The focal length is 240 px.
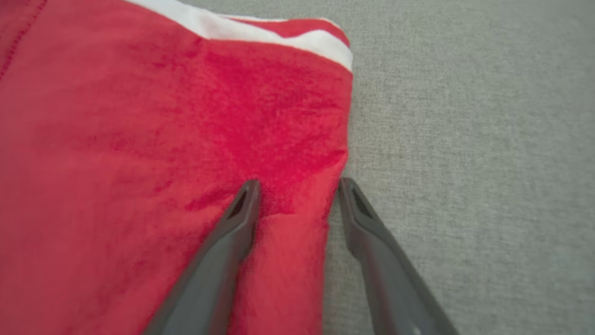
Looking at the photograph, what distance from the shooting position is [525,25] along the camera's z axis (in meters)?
0.156

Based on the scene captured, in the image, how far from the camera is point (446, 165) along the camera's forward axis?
0.105 m

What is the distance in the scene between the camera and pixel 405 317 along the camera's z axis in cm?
5.9

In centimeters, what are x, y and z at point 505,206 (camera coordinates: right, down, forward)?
(8.1, 1.5, 9.6)

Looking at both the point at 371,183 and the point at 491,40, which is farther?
the point at 491,40

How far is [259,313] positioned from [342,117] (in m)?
0.079

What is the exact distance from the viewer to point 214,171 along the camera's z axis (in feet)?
0.336

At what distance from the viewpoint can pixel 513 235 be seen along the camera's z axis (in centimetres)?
9.0

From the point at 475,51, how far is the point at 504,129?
0.057 m

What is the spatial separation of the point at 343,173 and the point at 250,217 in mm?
43

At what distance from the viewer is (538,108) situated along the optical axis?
11.9 cm

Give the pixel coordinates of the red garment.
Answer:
(121, 162)

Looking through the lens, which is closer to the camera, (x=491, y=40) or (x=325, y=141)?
(x=325, y=141)

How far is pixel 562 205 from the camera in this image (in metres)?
0.095

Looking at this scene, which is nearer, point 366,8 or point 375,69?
point 375,69

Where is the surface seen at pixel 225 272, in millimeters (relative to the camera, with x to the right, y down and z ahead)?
(-21, 30, 70)

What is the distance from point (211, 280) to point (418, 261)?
0.070m

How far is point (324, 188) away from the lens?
0.096m
